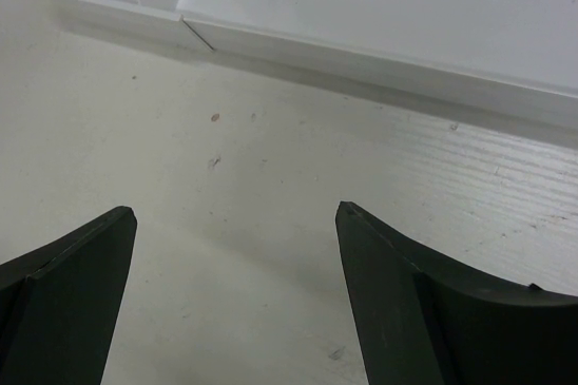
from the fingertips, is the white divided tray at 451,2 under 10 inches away Yes.
